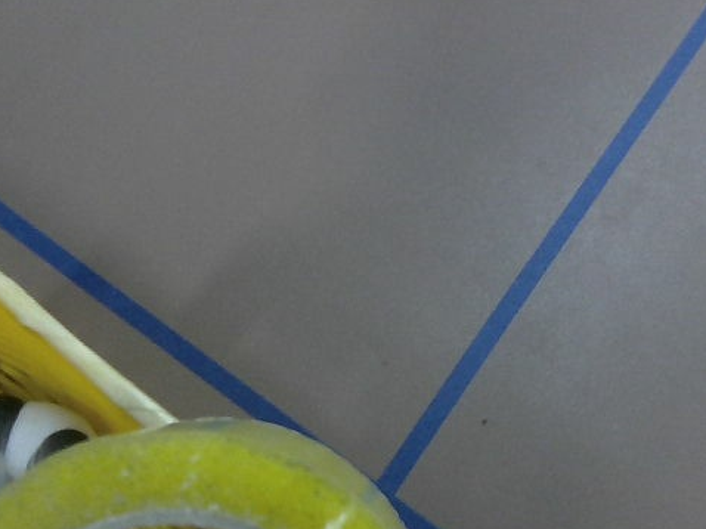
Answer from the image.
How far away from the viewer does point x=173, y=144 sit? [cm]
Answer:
Its depth is about 35.2 centimeters.
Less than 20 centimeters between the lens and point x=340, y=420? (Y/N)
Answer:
N.
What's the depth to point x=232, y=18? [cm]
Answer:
Approximately 37.5 centimeters.
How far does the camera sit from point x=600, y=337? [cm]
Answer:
Roughly 33.5 centimeters from the viewpoint.
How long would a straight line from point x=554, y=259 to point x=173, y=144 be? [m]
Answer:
Roughly 0.203 meters in a straight line.
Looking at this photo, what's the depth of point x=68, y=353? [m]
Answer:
Maybe 0.248 meters.
